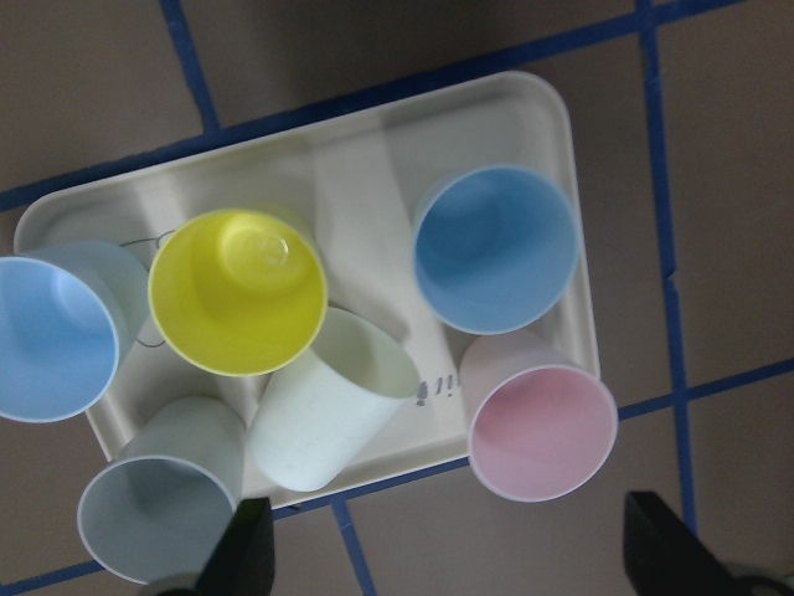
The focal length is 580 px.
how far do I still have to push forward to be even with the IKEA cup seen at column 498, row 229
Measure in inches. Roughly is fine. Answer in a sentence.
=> The gripper's remaining advance to be level with the IKEA cup seen at column 498, row 229 is 7 in.
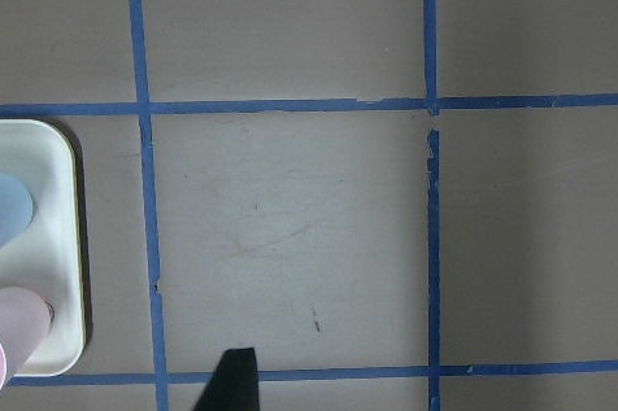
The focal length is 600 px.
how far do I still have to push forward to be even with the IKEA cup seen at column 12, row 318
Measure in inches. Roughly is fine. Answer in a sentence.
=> The gripper's remaining advance to be level with the IKEA cup seen at column 12, row 318 is 12 in.
